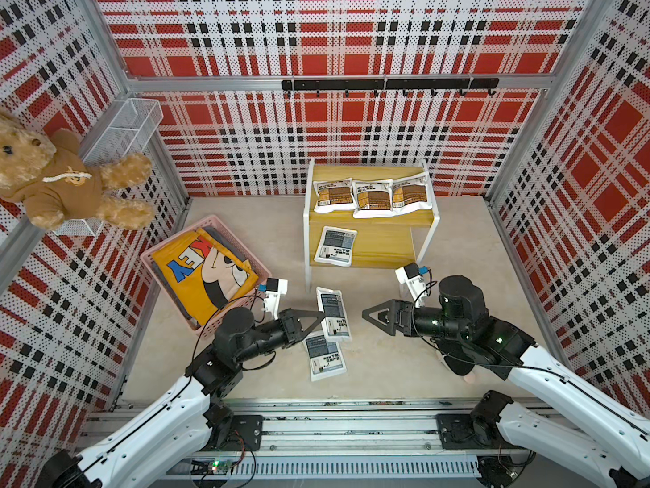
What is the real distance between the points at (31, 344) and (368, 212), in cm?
71.7
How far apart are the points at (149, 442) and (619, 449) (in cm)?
63.8
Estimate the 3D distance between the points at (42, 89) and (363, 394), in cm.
97.6
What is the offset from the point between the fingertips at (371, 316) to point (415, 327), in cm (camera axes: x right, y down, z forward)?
7.4, 0.0, -7.6
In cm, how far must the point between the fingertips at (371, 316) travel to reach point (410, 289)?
11.0
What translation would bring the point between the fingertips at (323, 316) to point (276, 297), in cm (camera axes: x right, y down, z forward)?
-10.0, -4.6, -2.3
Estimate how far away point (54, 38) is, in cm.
69.3
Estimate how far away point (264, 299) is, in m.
0.698
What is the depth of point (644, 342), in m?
0.689
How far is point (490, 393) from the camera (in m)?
0.683
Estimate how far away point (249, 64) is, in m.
0.893
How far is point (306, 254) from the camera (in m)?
0.813
